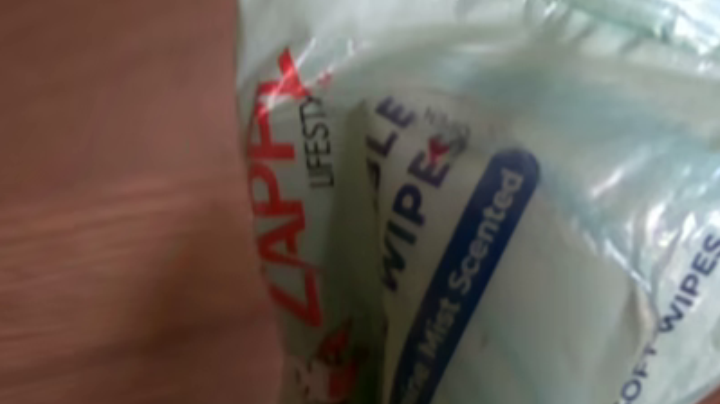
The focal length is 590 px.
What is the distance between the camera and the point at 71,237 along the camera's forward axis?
27.7 cm

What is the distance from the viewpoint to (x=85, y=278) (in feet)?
0.907

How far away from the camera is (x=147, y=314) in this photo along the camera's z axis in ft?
0.917

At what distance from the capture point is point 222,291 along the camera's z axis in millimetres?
285

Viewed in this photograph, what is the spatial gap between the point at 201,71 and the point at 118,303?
11.5cm

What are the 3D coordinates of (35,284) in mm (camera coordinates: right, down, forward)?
(-143, 37, 274)

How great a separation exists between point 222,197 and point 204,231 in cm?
1.8

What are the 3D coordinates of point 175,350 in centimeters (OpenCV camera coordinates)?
(-8.6, 7.0, 28.0)

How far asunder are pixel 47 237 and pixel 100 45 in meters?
0.089

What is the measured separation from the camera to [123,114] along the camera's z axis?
28.4 cm

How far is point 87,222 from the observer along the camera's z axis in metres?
0.278

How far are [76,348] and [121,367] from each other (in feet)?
0.068

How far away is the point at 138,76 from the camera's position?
28.6 cm

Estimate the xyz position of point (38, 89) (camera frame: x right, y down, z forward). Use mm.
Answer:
(-141, -49, 279)

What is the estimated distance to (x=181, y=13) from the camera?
290 mm

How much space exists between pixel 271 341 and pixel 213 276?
42mm

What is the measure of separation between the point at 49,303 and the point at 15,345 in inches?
0.90

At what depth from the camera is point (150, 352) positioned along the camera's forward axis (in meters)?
0.279
